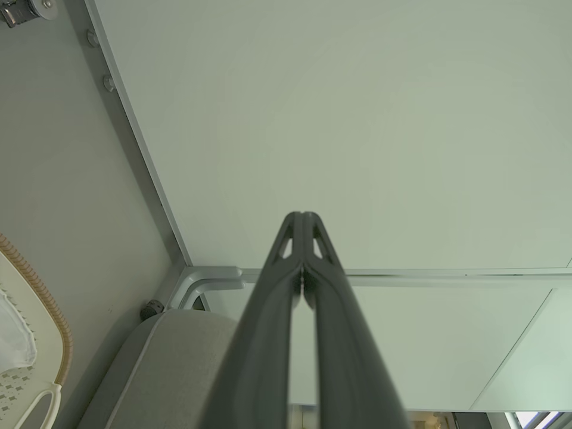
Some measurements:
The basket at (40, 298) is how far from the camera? 0.37 m
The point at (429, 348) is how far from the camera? 0.98 m
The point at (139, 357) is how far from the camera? 0.65 m
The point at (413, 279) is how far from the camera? 0.82 m
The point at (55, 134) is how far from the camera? 0.54 m
